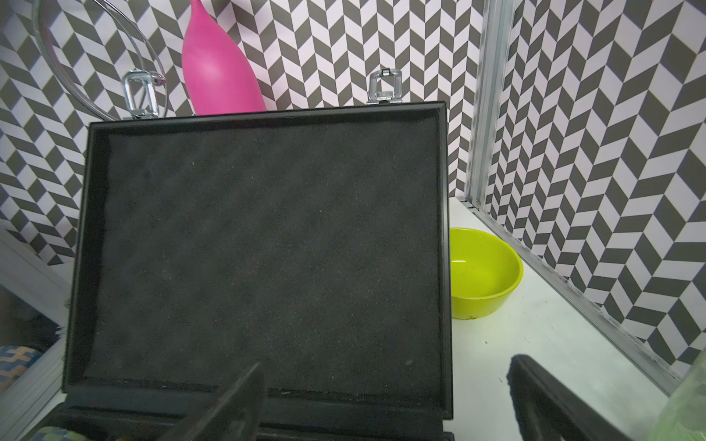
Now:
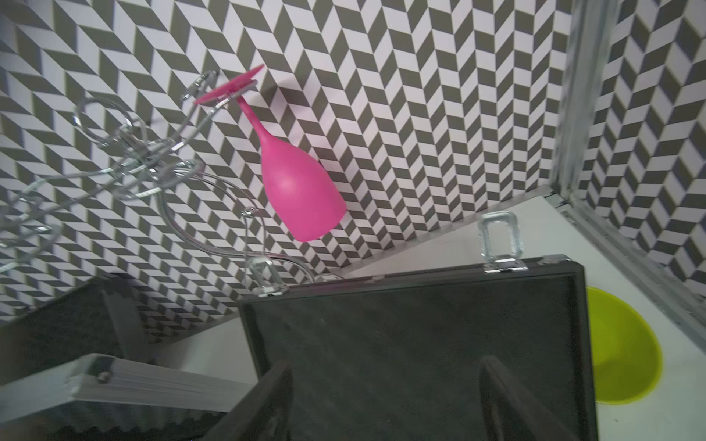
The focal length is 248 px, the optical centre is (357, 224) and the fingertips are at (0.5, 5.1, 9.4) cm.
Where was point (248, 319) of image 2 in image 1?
[96, 152]
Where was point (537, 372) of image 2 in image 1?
[403, 216]
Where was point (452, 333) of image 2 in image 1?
[329, 175]
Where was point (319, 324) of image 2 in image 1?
[188, 168]
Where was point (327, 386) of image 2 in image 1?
[173, 249]
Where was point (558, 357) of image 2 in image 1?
[423, 201]
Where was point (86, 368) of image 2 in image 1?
out of view
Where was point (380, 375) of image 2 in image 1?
[242, 230]
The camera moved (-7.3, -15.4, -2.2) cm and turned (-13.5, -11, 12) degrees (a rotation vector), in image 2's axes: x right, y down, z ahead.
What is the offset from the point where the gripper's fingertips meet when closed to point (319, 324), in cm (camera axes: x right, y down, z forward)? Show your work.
Same point in image 1: (188, 168)
Lens distortion: small
Without the rotation = (188, 168) rotated by (13.5, 11, -12) degrees = (229, 144)
Shift in y = 144 - 324 = -180 px
Pixels from centre = 144 - 224 = -80 px
Depth = (focal length * move down - pixels from centre * move ahead) / shift = (248 * (-15.4) - (-80) * (-2.2)) / (-180) = (-3819.2 - 176) / (-180) = -3995.2 / (-180) = 22.2 cm
Right of the camera ≈ -3.4 cm
Down from the camera ≈ 8.4 cm
From the fingertips = (right, down, depth) - fingertips = (-3.4, 8.4, 22.2) - (0.5, 5.1, 9.4) = (-3.9, 3.3, 12.8) cm
Would the fingertips close on that exact spot? no
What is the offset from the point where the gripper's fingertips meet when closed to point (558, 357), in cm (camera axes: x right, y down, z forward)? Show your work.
Same point in image 1: (423, 201)
Lens distortion: small
Without the rotation = (423, 201) rotated by (13.5, 11, -12) degrees = (469, 115)
Shift in y = 115 - 357 = -242 px
Pixels from centre = 115 - 224 = -109 px
Depth = (focal length * move down - pixels from centre * move ahead) / shift = (248 * (-15.4) - (-109) * (-2.2)) / (-242) = (-3819.2 - 239.8) / (-242) = -4059 / (-242) = 16.8 cm
Right of the camera ≈ 13.6 cm
Down from the camera ≈ 8.5 cm
From the fingertips = (right, down, depth) - fingertips = (13.6, 8.5, 16.8) - (0.5, 5.1, 9.4) = (13.1, 3.4, 7.4) cm
Would the fingertips close on that exact spot? no
